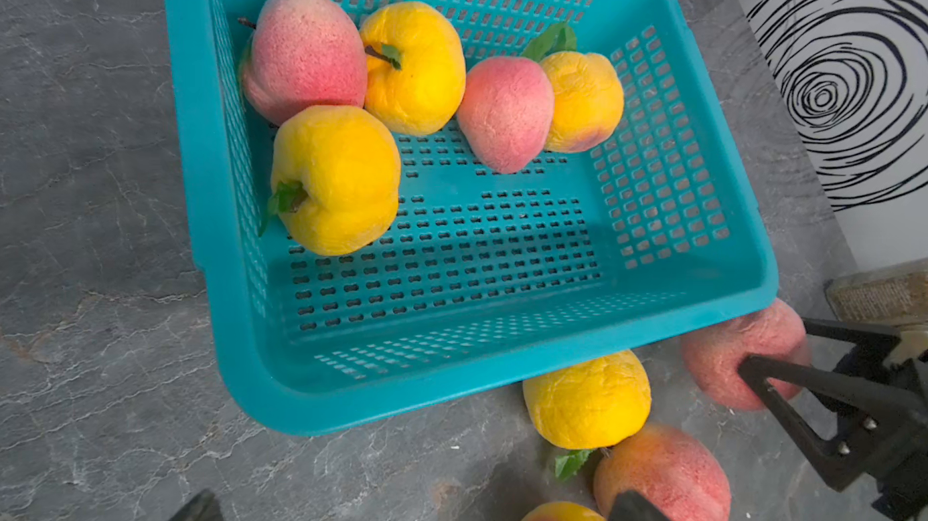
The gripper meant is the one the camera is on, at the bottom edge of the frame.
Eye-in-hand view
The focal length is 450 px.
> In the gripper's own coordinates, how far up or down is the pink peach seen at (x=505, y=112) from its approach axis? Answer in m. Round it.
Up 0.03 metres.
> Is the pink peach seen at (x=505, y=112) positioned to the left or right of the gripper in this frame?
Right.
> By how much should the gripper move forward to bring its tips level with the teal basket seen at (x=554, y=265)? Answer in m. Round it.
About 0.26 metres.
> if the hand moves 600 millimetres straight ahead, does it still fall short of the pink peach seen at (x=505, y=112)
No.
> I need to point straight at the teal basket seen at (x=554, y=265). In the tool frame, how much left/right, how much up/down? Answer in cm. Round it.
Right 11 centimetres, down 8 centimetres.
